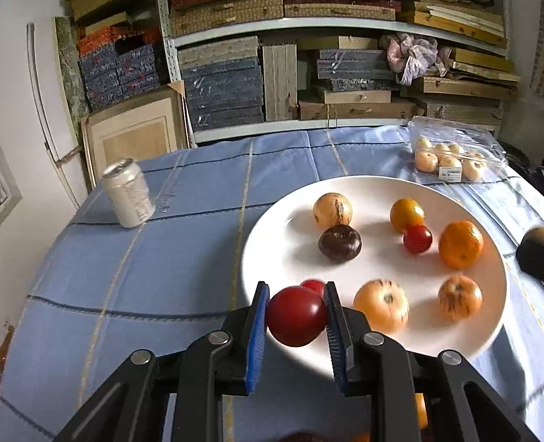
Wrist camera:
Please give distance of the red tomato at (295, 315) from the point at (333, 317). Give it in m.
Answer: 0.016 m.
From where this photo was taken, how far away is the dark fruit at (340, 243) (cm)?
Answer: 24.3 cm.
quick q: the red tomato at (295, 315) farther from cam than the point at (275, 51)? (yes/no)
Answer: No.
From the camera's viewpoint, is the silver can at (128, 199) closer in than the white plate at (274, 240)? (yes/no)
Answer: No.
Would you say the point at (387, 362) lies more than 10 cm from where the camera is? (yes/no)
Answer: No.
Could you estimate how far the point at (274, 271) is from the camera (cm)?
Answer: 24.5 cm.
